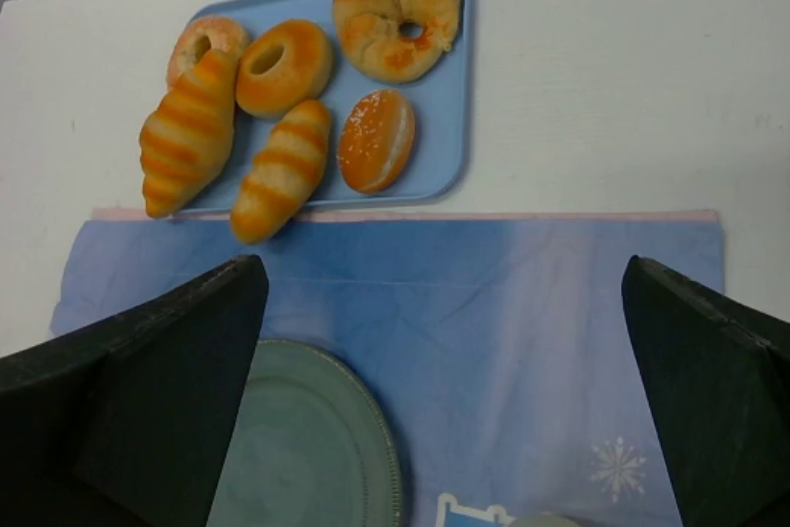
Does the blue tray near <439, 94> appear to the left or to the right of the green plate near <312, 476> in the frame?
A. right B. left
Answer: A. right
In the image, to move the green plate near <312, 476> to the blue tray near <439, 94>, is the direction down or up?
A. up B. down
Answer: A. up
